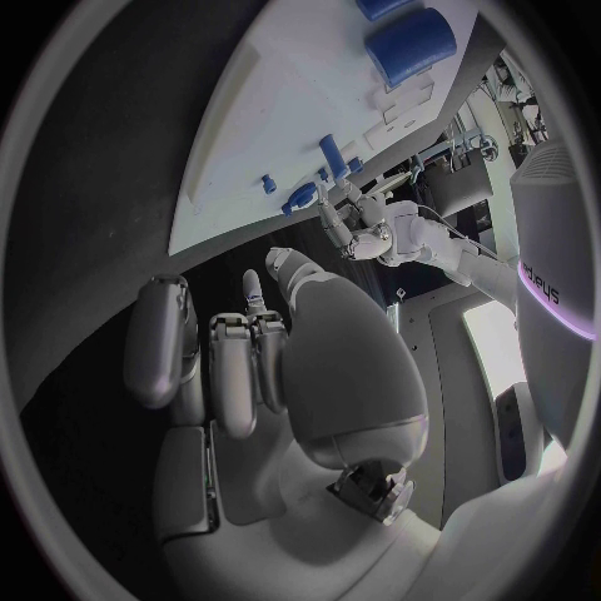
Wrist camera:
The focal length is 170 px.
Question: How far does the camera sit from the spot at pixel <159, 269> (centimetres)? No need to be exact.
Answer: Close to 20 cm.

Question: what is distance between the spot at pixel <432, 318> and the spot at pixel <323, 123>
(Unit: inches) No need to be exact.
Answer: Close to 144 in.

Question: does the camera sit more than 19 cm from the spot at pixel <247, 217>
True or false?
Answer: true

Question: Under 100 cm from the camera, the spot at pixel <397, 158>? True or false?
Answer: true

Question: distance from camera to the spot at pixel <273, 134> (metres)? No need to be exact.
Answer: Estimated at 0.10 m.

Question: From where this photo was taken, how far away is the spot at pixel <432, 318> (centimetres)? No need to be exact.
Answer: Its depth is about 263 cm.

